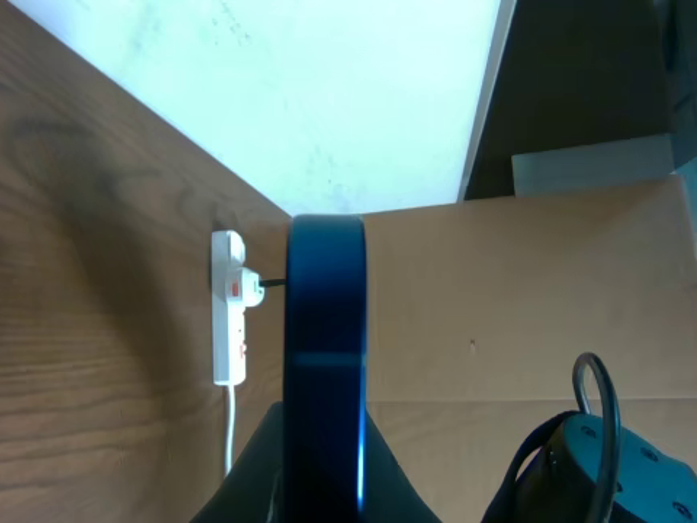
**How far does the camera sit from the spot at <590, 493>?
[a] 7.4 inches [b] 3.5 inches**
[a]

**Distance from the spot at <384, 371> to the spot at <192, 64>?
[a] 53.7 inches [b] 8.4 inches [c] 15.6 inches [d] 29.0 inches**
[d]

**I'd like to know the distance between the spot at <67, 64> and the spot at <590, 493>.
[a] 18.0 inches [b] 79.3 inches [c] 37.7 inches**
[a]

